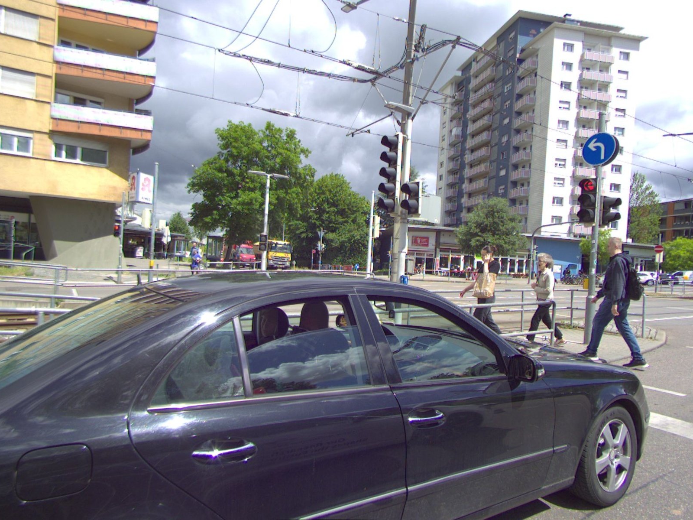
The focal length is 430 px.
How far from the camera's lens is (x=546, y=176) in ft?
214

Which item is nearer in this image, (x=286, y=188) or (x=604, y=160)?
(x=604, y=160)

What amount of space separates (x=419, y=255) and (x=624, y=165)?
36.2 m

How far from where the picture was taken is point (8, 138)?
2056 cm

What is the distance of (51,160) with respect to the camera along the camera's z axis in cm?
2114

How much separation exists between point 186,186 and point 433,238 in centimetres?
3789

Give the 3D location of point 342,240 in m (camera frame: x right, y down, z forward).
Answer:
(-0.58, -2.61, 59.70)

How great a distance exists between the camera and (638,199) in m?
81.7

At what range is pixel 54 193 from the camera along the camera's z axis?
2226 centimetres

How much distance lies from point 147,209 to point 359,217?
4752 cm

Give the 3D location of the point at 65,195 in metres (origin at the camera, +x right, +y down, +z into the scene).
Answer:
(-15.31, -3.39, 22.54)

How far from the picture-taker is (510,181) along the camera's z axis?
72.0 metres

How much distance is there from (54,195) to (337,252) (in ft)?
133

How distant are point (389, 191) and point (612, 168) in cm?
7378

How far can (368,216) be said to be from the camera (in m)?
17.3

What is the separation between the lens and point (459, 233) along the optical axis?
166 feet

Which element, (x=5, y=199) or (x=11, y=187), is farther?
(x=5, y=199)

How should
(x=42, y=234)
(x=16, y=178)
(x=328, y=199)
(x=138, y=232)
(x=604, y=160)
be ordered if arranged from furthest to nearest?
1. (x=328, y=199)
2. (x=138, y=232)
3. (x=42, y=234)
4. (x=16, y=178)
5. (x=604, y=160)

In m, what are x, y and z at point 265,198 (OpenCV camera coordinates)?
(-5.51, -3.98, 28.61)

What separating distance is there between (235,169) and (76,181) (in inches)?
395

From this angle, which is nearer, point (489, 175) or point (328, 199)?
point (328, 199)

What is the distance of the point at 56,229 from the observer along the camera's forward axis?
2234 centimetres

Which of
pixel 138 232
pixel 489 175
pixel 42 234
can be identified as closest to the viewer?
pixel 42 234
